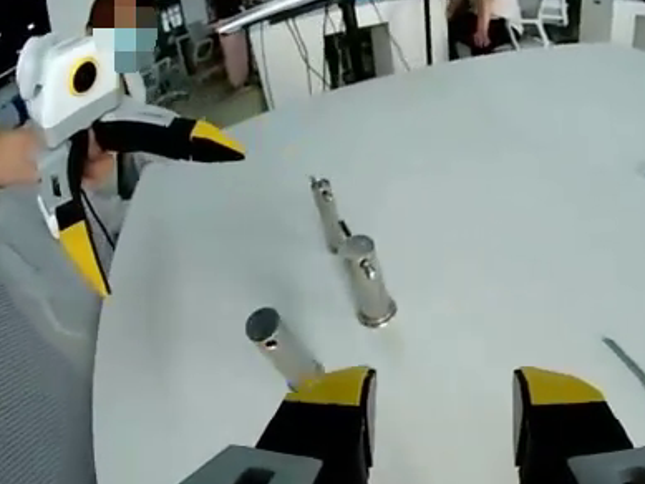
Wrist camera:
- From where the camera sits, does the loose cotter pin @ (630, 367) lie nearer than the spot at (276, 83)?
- Yes.
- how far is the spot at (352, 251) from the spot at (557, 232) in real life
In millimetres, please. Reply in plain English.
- About 170 mm.
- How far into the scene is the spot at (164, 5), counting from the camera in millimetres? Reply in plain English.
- That's 3819 mm.
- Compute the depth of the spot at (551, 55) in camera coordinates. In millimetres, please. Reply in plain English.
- Estimated at 535 mm.
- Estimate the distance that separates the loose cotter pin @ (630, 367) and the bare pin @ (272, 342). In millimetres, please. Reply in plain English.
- I'd say 203 mm.
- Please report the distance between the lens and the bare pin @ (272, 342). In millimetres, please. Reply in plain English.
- That's 165 mm.
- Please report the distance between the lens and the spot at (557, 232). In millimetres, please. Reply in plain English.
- About 228 mm.
